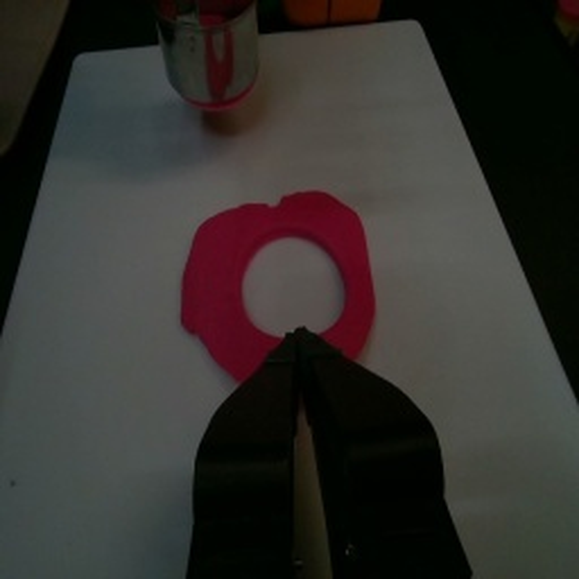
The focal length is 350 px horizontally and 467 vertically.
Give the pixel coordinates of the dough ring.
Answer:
(209, 283)

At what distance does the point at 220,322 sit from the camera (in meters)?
0.179

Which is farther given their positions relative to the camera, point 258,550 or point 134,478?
point 134,478

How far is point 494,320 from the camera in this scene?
0.179 metres

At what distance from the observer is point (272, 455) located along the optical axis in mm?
72

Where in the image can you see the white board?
(114, 229)

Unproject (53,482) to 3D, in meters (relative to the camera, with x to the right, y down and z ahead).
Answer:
(-0.103, 0.061, 0.150)

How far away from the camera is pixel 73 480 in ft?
0.494

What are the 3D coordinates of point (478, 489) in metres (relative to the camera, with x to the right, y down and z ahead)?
(0.078, 0.061, 0.146)

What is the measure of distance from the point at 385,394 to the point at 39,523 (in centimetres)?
14.9

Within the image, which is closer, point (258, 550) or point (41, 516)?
point (258, 550)

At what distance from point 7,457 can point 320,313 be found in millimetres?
150

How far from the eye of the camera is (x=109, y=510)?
0.146 metres

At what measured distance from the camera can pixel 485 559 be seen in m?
0.136

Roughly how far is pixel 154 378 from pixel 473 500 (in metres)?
0.147

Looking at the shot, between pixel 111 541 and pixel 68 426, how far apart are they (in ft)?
0.150

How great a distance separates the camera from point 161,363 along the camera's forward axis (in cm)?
17.2

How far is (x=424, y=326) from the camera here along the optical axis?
17.7 centimetres

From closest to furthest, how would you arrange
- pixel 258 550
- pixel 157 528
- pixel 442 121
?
pixel 258 550, pixel 157 528, pixel 442 121
